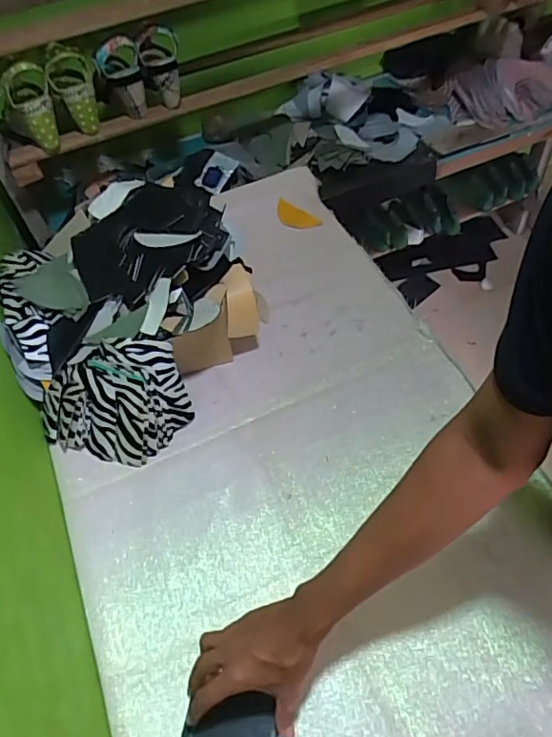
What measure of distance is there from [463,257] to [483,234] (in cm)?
10.5

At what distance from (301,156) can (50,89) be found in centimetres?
57.0

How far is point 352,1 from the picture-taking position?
3.938ft

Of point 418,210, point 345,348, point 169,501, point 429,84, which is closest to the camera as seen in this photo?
point 169,501

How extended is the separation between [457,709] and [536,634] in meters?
0.120

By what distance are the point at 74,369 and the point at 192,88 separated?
678 millimetres

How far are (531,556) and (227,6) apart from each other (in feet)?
3.629

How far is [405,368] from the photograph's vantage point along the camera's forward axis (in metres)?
0.836

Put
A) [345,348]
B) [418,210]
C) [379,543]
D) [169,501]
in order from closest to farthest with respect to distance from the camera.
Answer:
[379,543] < [169,501] < [345,348] < [418,210]

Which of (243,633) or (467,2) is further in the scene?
(467,2)

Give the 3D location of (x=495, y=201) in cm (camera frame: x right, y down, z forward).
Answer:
(68.4, -52.0, 169.6)

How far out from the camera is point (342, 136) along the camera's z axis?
133.6cm

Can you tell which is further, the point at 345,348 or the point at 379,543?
the point at 345,348

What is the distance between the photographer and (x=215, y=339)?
0.804 meters

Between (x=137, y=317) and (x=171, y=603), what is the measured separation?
38.1cm

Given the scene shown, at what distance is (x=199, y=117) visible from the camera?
1.316 m

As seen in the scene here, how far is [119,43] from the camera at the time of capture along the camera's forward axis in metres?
0.967

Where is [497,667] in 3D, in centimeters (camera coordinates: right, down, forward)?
(24.1, 32.6, 59.5)

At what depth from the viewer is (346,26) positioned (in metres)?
1.162

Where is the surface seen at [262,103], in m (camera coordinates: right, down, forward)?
(-0.033, -0.658, 1.345)

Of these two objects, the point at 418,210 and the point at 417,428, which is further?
the point at 418,210

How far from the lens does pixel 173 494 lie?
74.0 cm

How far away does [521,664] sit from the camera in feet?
1.946
